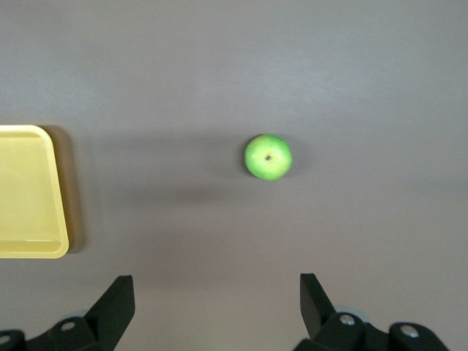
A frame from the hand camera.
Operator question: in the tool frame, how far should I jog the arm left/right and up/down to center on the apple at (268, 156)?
0.065m right / 0.058m up
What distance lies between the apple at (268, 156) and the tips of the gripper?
about 0.304m
